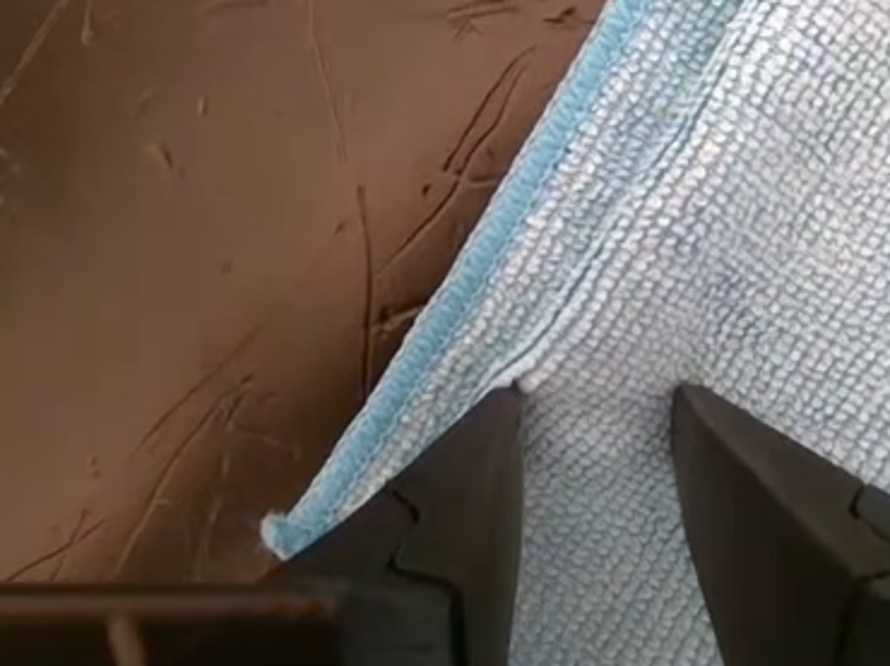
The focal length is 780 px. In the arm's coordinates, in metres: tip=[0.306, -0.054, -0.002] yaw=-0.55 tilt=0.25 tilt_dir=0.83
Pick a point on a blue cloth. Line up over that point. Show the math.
Blue cloth: pixel (814, 191)
Going straight down, the gripper lands at: (599, 419)
Gap right in the image ≈ 0.032 m
Gap up in the image ≈ 0.032 m
Image right, in the arm's axes = (cos(yaw), sin(yaw)) = (cos(-0.55), sin(-0.55)) = (0.853, -0.523)
Image up, in the arm's axes = (-sin(yaw), cos(yaw)) = (0.523, 0.853)
Move = gap right × image right + gap up × image up = 0.032 × (0.853, -0.523) + 0.032 × (0.523, 0.853) = (0.044, 0.011) m
Goal = tip + move = (0.306, -0.054) + (0.044, 0.011) = (0.350, -0.043) m
Distance to move = √(0.044² + 0.011²) = 0.045 m
Lined up to begin with (within 0.02 m)? 0.045 ≥ 0.02, so no
